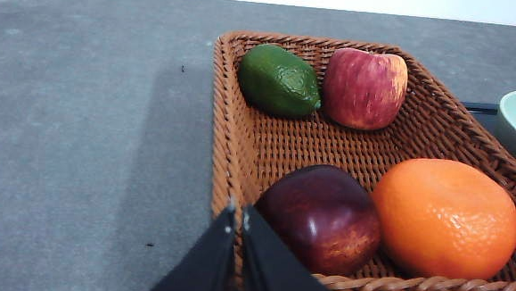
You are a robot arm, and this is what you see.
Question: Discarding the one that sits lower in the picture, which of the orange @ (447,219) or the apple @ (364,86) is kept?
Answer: The apple.

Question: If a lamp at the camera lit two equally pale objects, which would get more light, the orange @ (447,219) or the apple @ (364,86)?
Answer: The orange.

